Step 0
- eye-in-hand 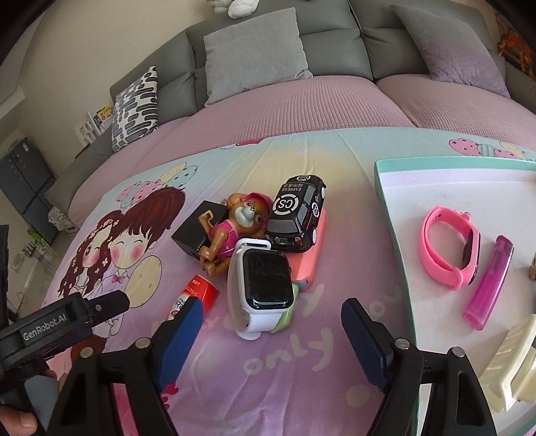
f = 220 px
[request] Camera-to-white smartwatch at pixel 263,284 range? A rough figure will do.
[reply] Approx. 11 centimetres
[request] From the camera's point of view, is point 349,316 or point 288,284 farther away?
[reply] Point 288,284
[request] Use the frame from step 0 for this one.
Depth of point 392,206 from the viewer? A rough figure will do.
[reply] Approx. 16 centimetres
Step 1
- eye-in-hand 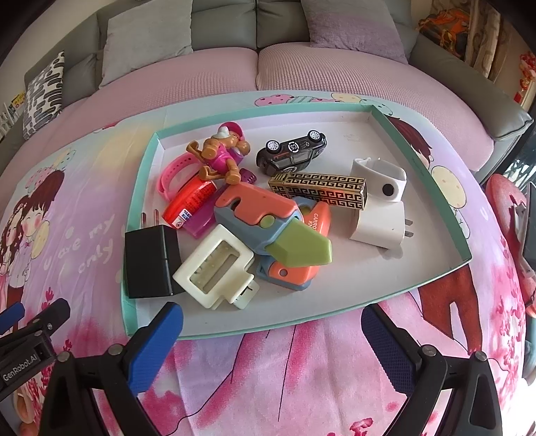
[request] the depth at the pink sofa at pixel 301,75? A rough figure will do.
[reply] Approx. 40 centimetres
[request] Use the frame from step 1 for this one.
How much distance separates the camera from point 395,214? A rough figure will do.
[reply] Approx. 15 centimetres
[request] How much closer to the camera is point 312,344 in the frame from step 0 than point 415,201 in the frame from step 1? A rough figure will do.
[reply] 7 centimetres
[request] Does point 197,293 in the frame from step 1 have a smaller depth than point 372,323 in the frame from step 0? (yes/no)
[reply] No
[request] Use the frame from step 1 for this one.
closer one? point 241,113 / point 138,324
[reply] Point 138,324
